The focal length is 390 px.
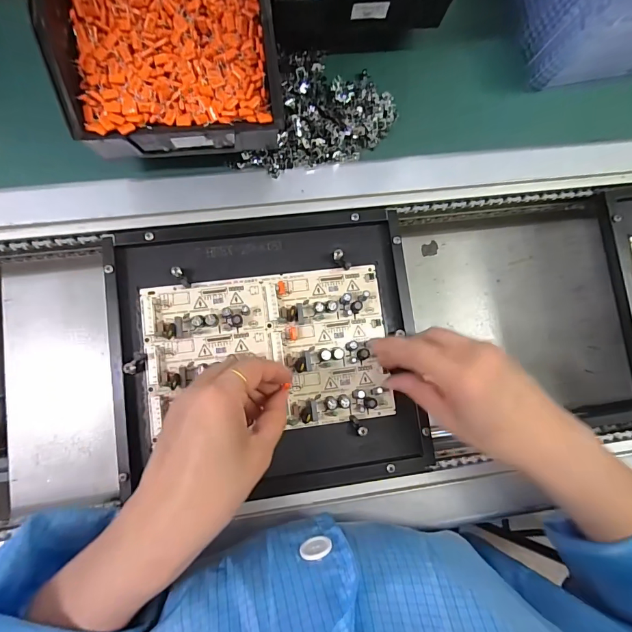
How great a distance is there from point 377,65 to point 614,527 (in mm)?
429

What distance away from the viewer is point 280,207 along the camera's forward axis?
0.36m

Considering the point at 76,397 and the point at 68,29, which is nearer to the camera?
the point at 68,29

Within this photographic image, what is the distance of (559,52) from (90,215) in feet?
1.45

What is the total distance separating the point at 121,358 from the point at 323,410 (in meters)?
0.18

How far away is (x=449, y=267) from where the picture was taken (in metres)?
0.48

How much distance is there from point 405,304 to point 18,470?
0.43 metres

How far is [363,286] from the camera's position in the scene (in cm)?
35.9

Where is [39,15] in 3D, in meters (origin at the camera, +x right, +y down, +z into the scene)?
(-0.169, -0.184, 0.240)

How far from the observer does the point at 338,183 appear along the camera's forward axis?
36.4cm

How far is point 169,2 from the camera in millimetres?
293

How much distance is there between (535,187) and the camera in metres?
0.38

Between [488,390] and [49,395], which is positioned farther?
[49,395]

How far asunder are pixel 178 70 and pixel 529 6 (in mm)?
330

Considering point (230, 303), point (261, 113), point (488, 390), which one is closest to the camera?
point (488, 390)

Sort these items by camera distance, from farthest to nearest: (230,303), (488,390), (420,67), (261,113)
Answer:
1. (420,67)
2. (230,303)
3. (261,113)
4. (488,390)

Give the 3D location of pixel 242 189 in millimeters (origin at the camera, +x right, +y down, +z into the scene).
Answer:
(-67, -115, 358)

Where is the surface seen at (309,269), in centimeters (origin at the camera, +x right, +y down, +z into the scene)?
(-0.6, -4.3, 35.9)

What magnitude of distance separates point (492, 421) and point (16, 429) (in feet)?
1.51

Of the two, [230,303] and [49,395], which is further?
[49,395]

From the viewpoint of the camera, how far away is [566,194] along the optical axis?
0.39 meters

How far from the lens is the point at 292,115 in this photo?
358mm

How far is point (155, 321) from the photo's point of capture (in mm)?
335
